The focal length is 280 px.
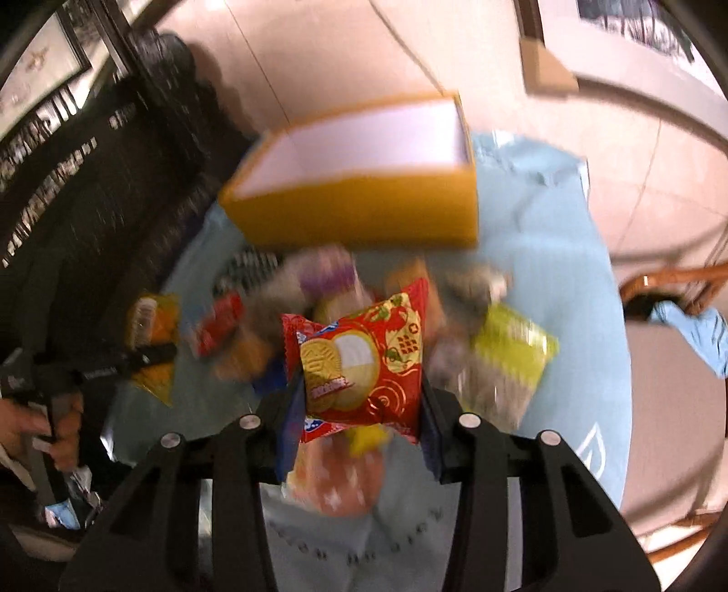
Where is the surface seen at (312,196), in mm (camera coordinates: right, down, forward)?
(-49, -101, 266)

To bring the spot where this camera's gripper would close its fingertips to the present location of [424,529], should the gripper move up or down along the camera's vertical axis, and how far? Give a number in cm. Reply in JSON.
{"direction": "down", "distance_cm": 15.6}

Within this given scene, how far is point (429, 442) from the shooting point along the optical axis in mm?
77

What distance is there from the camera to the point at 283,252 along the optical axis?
377 millimetres

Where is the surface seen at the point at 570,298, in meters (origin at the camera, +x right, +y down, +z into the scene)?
(0.216, 0.001, 0.231)

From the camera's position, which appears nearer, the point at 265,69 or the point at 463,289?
the point at 463,289

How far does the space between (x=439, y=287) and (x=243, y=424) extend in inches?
9.92

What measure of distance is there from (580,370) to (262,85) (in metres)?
0.66

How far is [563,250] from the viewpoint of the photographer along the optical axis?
26.1 centimetres

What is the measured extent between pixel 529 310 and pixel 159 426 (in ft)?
1.66

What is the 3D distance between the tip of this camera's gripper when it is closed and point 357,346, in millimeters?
33

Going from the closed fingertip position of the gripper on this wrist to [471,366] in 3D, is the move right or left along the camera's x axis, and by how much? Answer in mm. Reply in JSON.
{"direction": "right", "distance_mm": 91}

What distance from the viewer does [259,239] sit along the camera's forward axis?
35.7 cm

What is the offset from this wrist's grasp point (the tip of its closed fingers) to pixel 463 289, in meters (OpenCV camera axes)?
(0.099, -0.045, 0.131)

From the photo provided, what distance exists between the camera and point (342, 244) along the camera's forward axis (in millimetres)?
325

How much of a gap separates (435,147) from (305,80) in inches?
10.66

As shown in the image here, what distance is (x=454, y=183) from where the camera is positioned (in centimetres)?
21.0

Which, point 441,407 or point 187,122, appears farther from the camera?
point 187,122

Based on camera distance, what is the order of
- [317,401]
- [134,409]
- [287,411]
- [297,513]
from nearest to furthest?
[287,411]
[317,401]
[297,513]
[134,409]

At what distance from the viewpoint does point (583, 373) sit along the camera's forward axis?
0.19 meters

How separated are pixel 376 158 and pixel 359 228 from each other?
22.9 centimetres

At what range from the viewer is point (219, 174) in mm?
536

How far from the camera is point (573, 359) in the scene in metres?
0.20

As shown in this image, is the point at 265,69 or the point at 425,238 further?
the point at 265,69

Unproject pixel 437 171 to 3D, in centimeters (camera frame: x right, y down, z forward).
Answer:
(6.2, -10.3, 20.5)

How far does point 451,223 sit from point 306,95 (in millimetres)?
401

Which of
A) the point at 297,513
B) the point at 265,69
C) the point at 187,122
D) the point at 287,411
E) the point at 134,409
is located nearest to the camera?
the point at 287,411
